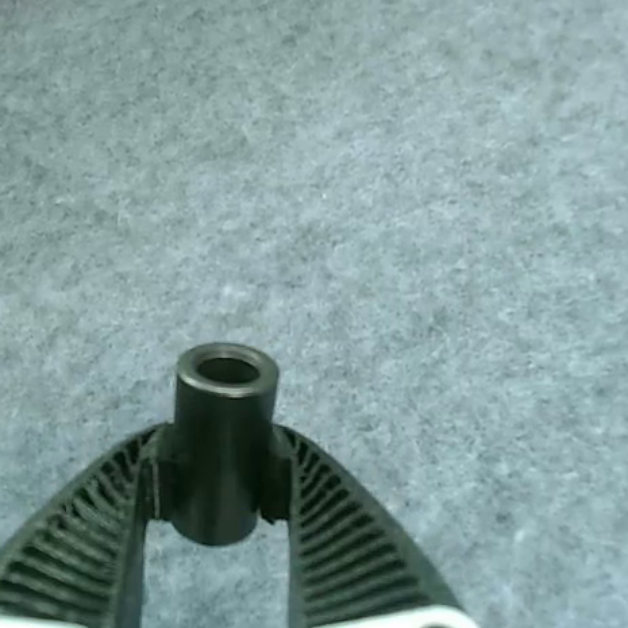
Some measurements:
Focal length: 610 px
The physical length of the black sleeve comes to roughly 3.9cm.
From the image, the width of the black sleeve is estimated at 2.0cm.
